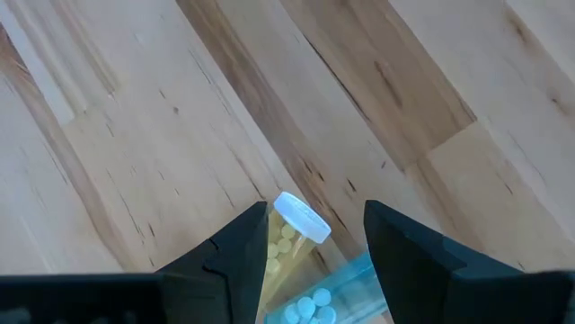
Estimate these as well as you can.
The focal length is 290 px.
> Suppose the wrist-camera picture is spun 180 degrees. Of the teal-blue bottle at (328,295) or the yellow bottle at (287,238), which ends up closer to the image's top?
The teal-blue bottle
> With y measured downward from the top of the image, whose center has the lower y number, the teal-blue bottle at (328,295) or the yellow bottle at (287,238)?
The yellow bottle
